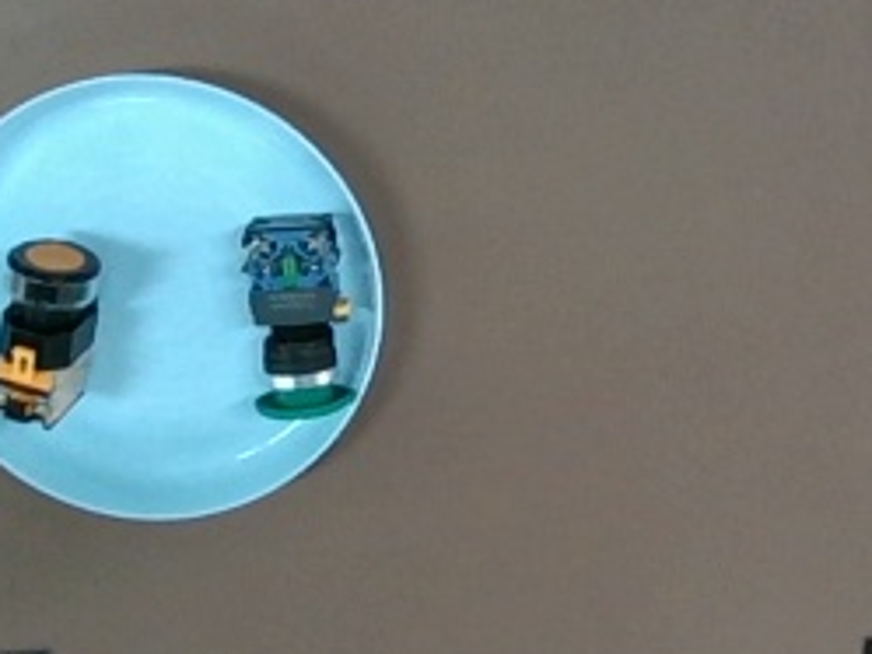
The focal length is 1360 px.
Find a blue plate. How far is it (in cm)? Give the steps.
Position in the image: (148, 169)
Endpoints: (148, 75), (148, 519)
Size in pixels = 519 − 75 = 444 px
Real size ≈ 18.2 cm
Distance = focal length × real size / size in pixels = 1360 × 18.2 / 444 = 55.7 cm
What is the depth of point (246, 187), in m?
0.55
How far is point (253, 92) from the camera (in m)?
0.54
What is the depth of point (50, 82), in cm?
53.7
